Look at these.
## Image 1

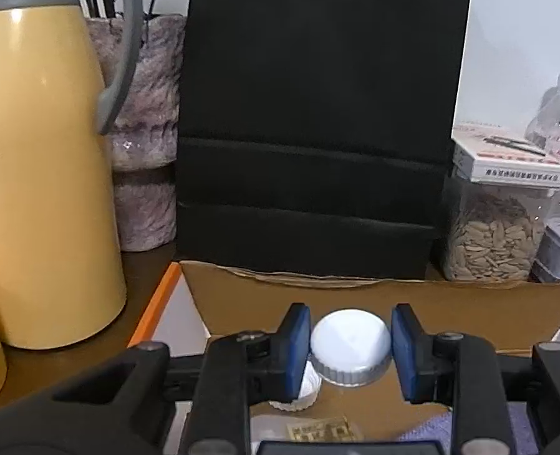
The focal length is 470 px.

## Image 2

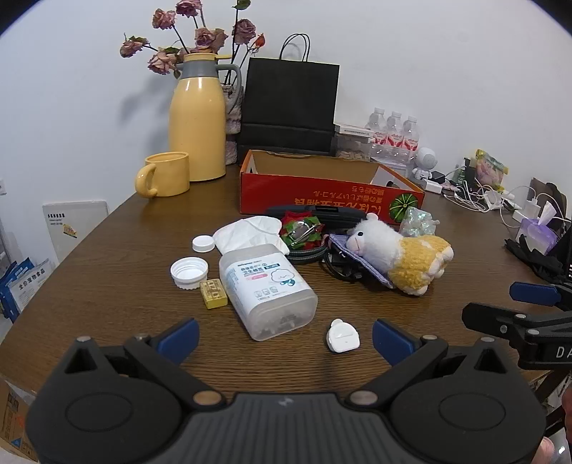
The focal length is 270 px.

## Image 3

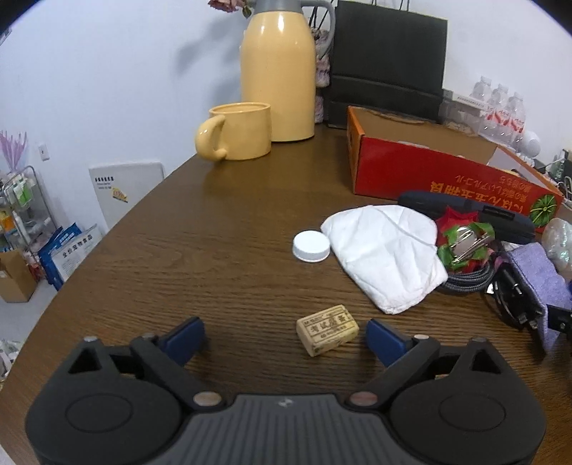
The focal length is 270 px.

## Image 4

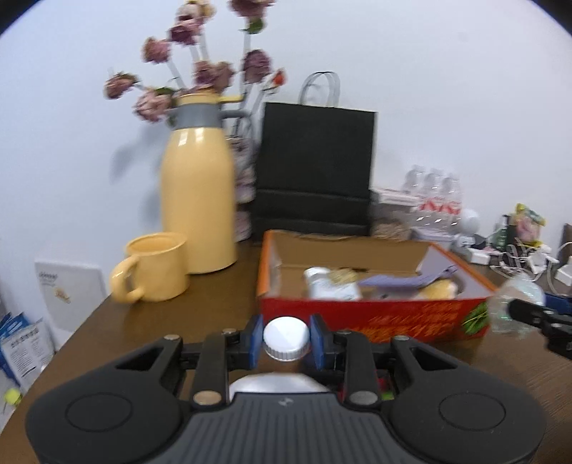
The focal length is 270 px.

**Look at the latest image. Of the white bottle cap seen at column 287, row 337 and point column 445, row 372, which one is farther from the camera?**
white bottle cap seen at column 287, row 337

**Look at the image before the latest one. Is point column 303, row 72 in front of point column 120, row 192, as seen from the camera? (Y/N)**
Y.

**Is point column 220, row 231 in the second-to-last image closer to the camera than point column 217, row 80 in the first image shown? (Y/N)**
Y.

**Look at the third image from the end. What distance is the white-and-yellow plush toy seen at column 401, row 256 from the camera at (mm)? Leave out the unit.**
276

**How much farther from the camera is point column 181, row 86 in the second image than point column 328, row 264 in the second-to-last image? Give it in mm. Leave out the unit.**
268

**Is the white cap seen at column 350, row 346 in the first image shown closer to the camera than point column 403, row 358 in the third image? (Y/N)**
N.

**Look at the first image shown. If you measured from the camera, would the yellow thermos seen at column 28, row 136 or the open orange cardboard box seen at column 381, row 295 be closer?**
yellow thermos

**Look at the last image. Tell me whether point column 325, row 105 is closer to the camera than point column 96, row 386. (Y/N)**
N.

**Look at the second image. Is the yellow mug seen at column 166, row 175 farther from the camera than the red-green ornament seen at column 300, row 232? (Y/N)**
Y.

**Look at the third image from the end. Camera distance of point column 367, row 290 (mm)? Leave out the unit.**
299

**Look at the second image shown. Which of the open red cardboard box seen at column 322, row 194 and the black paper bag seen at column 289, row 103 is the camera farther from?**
black paper bag

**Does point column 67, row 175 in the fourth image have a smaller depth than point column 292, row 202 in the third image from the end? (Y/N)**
N.

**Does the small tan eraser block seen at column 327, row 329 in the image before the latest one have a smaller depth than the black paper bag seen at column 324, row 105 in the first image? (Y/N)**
Y.

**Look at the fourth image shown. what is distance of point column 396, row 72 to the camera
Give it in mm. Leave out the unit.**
557

